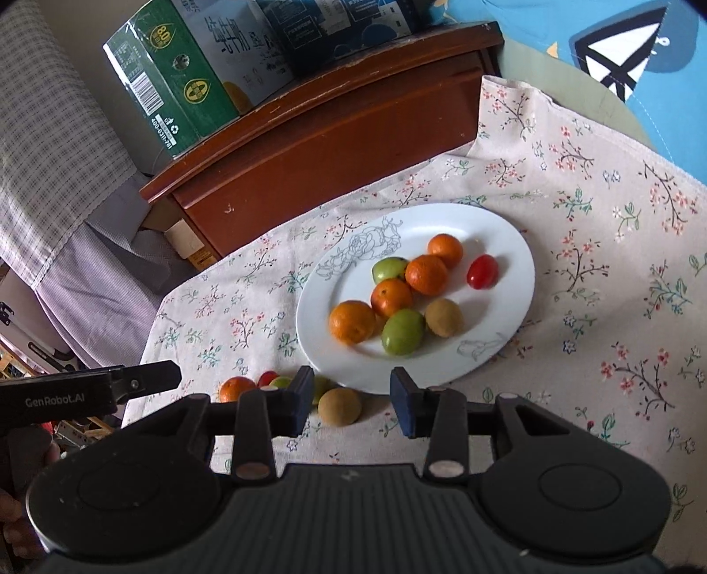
**Please report the distance between the lens and the surface at (183, 185).**
Around 37.8 centimeters.

**please estimate depth for the surface at (165, 105)**
29.6 centimeters or so.

**Distance of the surface at (310, 456) from the lens?**
Close to 21.2 centimeters.

**Depth ordering question: the surface at (260, 484) in front of the surface at (490, 190) relative to the camera? Write 1 for yes and 0 for no.**
1

**Under 60 centimeters from the camera, the surface at (535, 173)? Write 1 for yes and 0 for no.**
1

